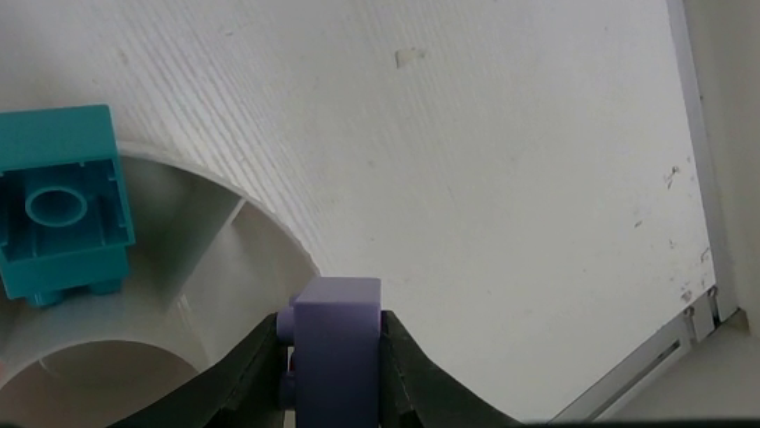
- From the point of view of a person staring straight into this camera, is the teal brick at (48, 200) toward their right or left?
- right
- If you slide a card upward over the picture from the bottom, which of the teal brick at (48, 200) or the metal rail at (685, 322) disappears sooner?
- the metal rail
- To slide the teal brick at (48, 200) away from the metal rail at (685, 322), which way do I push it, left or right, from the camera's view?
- left
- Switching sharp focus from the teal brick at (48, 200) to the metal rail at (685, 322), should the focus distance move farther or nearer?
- farther
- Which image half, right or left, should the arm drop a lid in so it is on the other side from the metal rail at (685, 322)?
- left
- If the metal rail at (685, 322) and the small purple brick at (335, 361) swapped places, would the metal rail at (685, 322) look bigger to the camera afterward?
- yes
